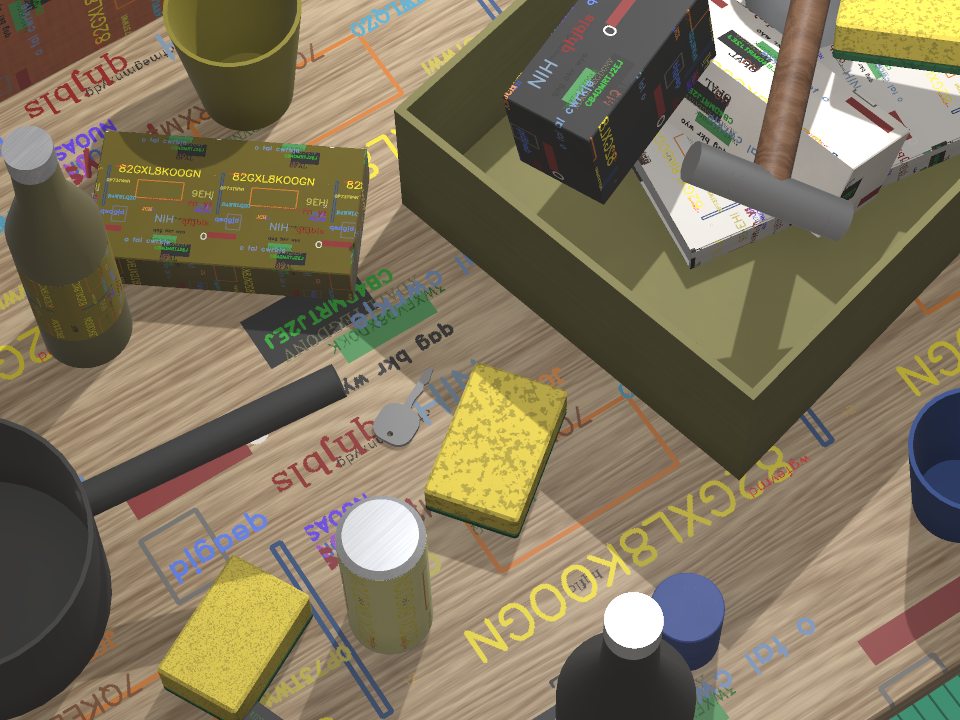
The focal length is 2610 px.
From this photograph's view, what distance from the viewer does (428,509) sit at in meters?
1.663

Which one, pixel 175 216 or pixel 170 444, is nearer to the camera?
pixel 170 444

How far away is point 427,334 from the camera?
172.1 centimetres

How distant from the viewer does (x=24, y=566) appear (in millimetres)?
1649

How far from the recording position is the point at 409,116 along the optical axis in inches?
65.16

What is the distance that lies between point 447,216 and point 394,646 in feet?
0.969

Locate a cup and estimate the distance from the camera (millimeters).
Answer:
(235, 40), 1804 millimeters

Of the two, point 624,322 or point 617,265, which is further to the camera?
point 617,265

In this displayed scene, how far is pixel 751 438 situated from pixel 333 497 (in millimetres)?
270

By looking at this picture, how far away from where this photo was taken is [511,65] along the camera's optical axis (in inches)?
68.59

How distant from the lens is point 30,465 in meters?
1.637

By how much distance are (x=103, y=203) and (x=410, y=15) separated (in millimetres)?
265

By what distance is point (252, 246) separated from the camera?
5.609 feet

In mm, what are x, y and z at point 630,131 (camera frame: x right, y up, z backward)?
(95, 145, -1652)

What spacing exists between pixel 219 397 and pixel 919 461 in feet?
1.484

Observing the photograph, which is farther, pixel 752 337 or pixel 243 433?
pixel 752 337

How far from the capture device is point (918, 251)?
1.644 m

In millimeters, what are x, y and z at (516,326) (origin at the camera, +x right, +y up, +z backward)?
(24, 22, -1722)
